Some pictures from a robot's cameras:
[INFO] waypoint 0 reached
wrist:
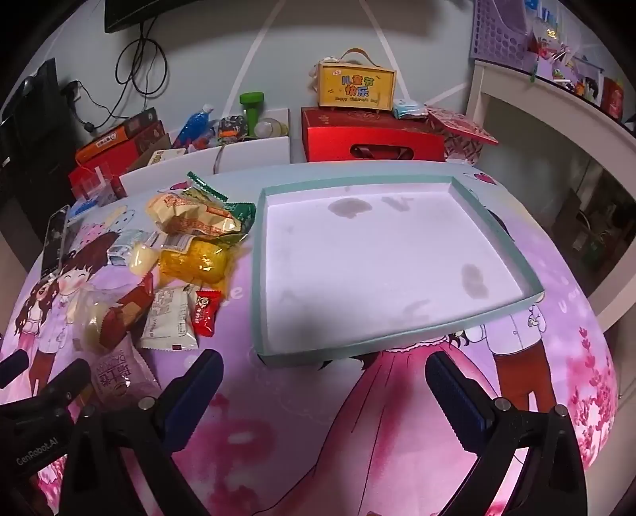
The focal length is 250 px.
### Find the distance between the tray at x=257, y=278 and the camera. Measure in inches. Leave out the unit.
9.0

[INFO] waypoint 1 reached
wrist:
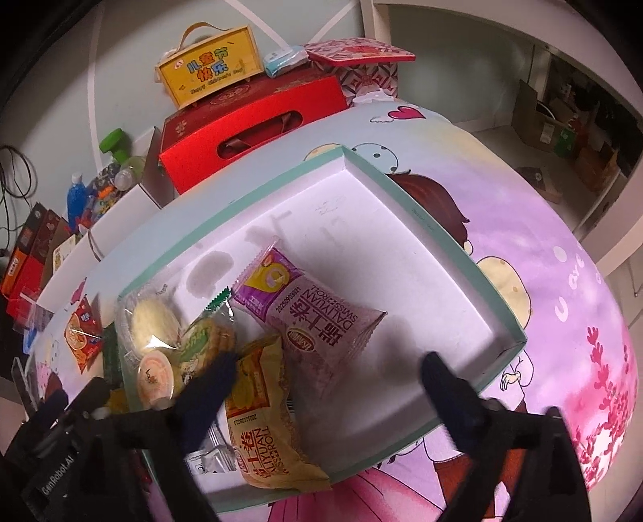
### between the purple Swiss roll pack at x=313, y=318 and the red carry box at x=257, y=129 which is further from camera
red carry box

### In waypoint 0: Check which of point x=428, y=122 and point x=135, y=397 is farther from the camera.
point x=428, y=122

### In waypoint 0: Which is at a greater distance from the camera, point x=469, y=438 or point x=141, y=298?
point x=141, y=298

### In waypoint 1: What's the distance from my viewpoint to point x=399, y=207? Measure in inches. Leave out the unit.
7.7

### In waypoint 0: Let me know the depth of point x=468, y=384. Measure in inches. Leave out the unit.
2.9

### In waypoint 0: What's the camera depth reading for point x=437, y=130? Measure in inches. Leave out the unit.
19.8

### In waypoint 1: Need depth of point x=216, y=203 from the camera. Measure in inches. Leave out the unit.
10.6

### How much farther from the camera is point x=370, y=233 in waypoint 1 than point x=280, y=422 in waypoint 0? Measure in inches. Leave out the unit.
1.7

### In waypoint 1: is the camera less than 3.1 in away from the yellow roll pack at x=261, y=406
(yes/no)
no

